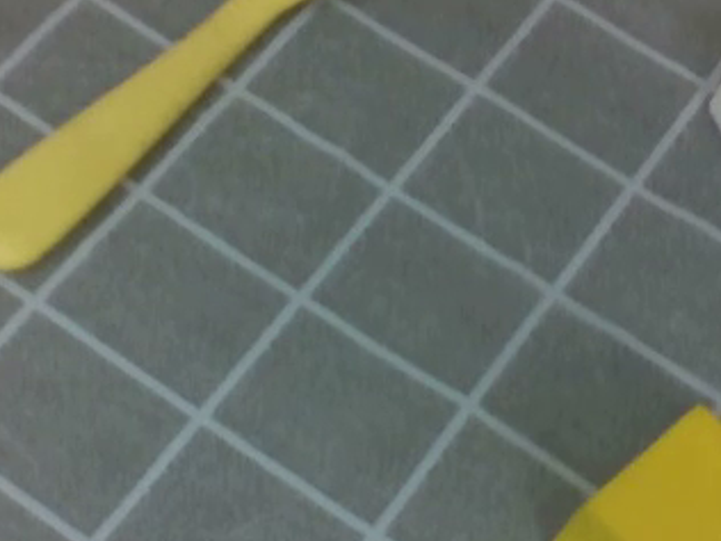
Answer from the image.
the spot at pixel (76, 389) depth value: 0.341 m
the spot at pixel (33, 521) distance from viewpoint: 0.324 m
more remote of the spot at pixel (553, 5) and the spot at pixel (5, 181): the spot at pixel (553, 5)
